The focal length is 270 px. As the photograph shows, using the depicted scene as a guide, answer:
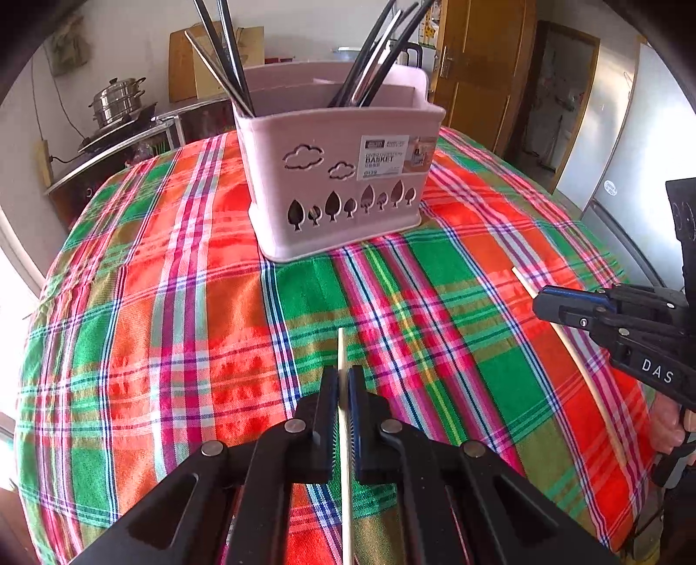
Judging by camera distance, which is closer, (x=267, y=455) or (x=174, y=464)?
(x=267, y=455)

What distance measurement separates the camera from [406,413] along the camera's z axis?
0.442 ft

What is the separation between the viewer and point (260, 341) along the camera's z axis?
0.15m

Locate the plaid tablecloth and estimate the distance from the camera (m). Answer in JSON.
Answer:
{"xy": [183, 304], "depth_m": 0.165}

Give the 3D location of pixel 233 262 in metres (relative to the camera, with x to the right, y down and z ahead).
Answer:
(-0.085, -0.032, 0.190)

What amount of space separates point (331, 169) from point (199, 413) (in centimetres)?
17.0

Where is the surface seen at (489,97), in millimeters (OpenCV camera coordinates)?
(831, -1189, 1015)

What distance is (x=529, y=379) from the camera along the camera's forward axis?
145 mm

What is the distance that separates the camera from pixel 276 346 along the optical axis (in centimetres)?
15.5

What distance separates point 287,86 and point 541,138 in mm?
3962

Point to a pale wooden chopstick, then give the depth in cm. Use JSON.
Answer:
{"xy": [340, 348], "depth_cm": 14.3}

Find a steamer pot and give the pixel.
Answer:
[118, 100]

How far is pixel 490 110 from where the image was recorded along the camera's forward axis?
109.7cm

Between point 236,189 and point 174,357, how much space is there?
196 mm

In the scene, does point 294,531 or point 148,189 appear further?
point 148,189

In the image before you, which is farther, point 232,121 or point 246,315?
point 232,121

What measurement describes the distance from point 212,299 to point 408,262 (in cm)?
14.7

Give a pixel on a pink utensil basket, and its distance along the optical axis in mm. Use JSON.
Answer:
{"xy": [339, 183], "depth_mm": 170}

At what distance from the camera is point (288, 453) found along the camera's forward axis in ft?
0.23

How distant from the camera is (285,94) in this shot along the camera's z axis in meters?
0.14

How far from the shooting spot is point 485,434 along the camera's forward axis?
126 millimetres
